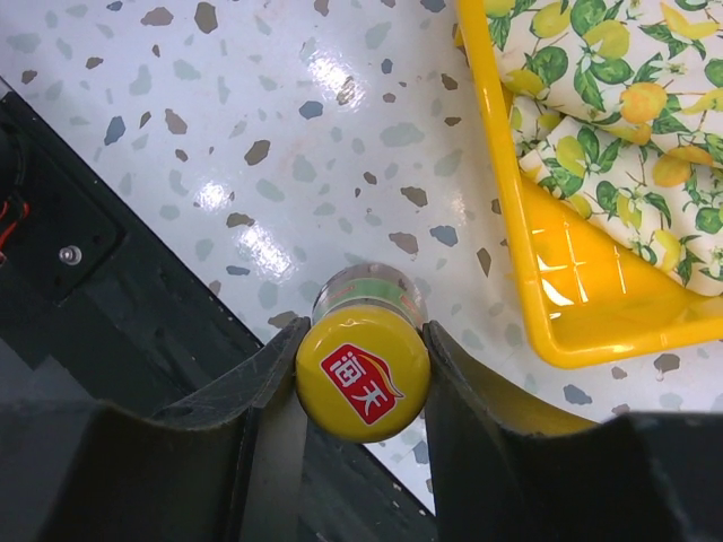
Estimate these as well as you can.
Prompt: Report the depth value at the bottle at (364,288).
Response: The distance between the lens and the bottle at (364,288) is 5.1 inches.

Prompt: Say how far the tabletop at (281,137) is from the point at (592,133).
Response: In the real scene, the tabletop at (281,137) and the point at (592,133) are separated by 7.7 inches, point to point.

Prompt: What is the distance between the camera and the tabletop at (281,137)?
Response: The photo places the tabletop at (281,137) at a depth of 11.6 inches.

